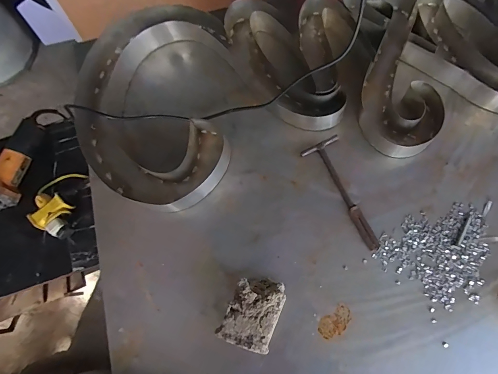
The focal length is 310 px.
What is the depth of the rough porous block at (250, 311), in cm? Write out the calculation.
Edge pixels: (266, 278), (242, 348)
True size ≈ 11.9 cm
Size in pixels = √((266 − 242)² + (348 − 278)²) = 74 px
Distance = focal length × true size ÷ size in pixels = 310 × 11.9 ÷ 74 = 49.9 cm
